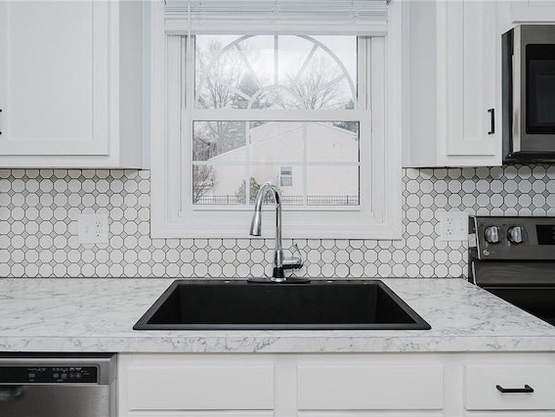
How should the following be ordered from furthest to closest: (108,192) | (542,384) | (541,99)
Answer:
(108,192), (541,99), (542,384)

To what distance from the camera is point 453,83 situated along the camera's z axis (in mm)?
1756

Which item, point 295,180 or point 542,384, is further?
point 295,180

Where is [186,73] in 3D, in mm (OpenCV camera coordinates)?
(-380, -558, 2140)

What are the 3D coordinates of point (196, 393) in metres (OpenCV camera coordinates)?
(-0.21, 0.49, 1.35)

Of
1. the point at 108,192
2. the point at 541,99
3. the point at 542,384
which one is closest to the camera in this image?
the point at 542,384

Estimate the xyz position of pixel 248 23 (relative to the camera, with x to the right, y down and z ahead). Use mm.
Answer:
(-113, -723, 2029)

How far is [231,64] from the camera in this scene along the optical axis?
218cm

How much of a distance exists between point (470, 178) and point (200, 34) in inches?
48.4

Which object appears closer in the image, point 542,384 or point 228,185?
point 542,384

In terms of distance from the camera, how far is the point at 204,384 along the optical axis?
1.36m

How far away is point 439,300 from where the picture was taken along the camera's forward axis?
1.72 metres

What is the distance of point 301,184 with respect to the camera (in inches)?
85.3

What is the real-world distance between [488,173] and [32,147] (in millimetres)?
1702

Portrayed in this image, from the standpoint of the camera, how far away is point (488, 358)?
4.54 ft

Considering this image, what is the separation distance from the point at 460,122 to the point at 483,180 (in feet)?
1.38

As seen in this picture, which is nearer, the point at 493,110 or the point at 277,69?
the point at 493,110

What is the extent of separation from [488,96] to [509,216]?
1.67 feet

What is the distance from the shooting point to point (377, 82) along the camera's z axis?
2.13m

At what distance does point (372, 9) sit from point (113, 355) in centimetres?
158

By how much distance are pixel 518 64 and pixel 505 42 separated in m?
0.10

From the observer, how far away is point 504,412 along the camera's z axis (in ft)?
4.52

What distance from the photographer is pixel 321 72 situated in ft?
7.18
